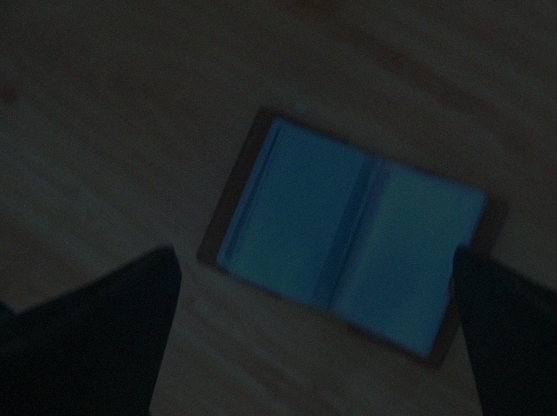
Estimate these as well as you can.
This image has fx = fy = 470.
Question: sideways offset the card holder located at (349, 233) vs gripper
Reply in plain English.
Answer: The left-right offset of the card holder located at (349, 233) with respect to the end effector is 25 mm right.

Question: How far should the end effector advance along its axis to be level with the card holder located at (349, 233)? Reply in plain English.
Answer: Moving straight along its axis, the tool tip reaches the level of the card holder located at (349, 233) after 78 mm.

